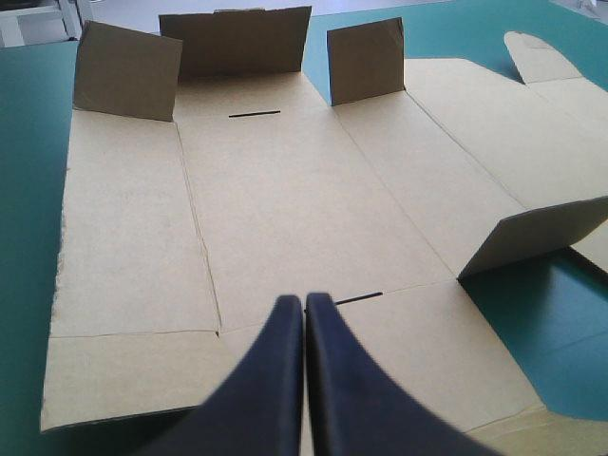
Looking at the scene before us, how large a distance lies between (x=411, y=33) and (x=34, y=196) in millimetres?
587

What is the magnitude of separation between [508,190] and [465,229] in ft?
0.257

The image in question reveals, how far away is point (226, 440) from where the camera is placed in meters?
0.061

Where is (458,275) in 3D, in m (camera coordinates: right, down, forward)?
(0.120, 0.054, 0.357)

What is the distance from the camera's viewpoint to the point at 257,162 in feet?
1.528

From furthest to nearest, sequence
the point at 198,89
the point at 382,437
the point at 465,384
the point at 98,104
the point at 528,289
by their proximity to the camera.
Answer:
the point at 198,89 > the point at 98,104 > the point at 528,289 > the point at 465,384 > the point at 382,437

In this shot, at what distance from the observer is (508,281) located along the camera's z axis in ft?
1.190

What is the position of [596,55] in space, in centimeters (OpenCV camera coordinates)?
(44.1, -22.3, 70.8)

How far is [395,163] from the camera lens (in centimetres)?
47.4

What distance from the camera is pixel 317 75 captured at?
0.619m

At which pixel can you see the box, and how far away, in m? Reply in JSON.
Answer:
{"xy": [285, 208], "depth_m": 0.415}

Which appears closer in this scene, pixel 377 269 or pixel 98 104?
pixel 377 269

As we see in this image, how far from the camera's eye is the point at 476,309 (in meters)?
0.340

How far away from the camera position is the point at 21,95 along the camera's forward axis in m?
0.545

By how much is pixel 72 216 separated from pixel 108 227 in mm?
28

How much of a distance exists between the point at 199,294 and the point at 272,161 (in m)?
0.174

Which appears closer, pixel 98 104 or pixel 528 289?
pixel 528 289

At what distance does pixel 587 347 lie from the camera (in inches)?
12.64
